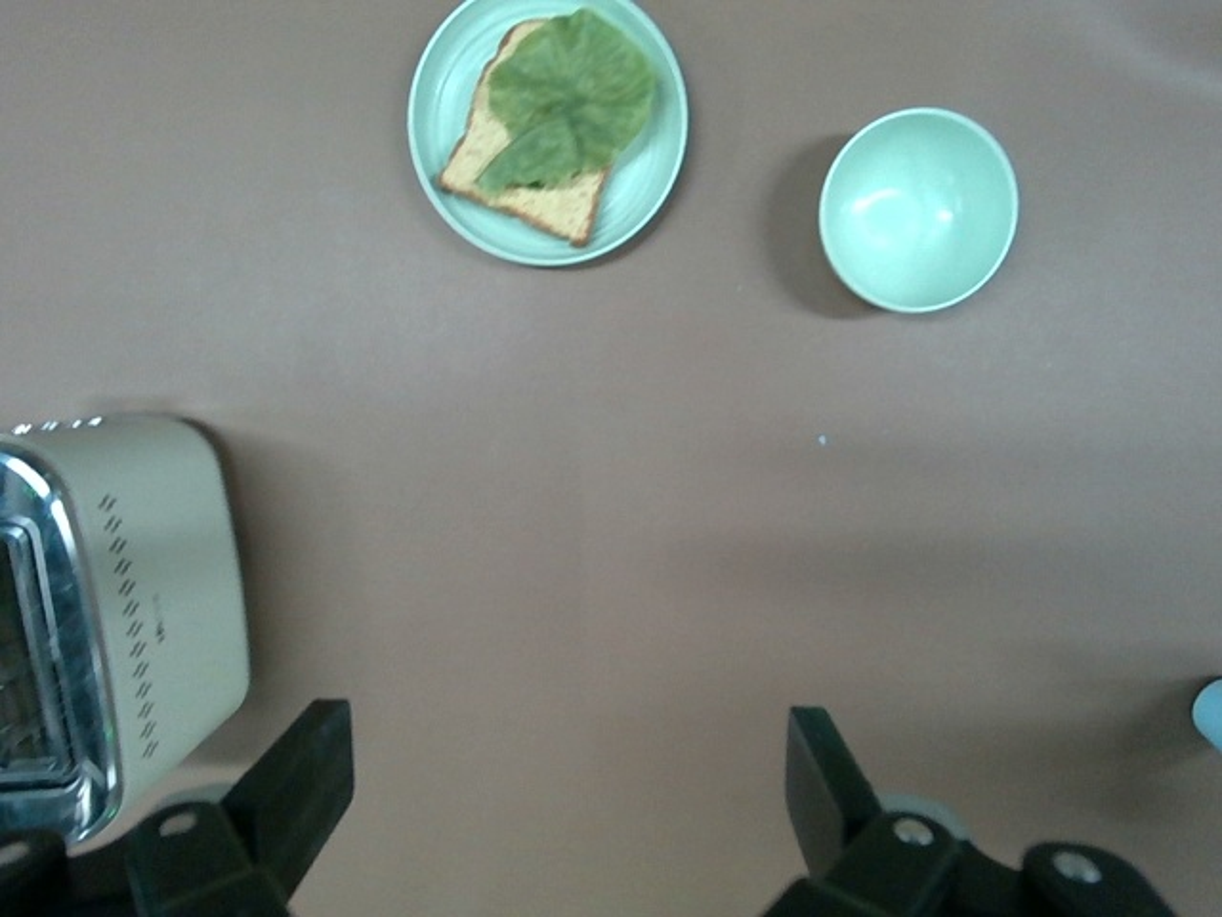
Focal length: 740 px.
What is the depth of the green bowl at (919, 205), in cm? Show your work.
Real size ~ 13.6 cm
Opposite edges: (918, 109), (918, 312)
Size in pixels = 312 - 109 = 203 px
Distance = focal length * real size / size in pixels = 740 * 13.6 / 203 = 49.6 cm
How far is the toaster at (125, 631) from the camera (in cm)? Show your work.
Real size ~ 25.3 cm
Opposite edges: (125, 415), (125, 805)
Size in pixels = 805 - 415 = 390 px
Distance = focal length * real size / size in pixels = 740 * 25.3 / 390 = 48.0 cm
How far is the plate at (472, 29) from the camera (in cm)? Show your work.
Real size ~ 19.9 cm
Opposite edges: (407, 133), (686, 133)
Size in pixels = 686 - 407 = 279 px
Distance = focal length * real size / size in pixels = 740 * 19.9 / 279 = 52.8 cm
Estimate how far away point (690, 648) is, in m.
0.60
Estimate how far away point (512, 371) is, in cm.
57.2
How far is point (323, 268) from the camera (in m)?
0.56
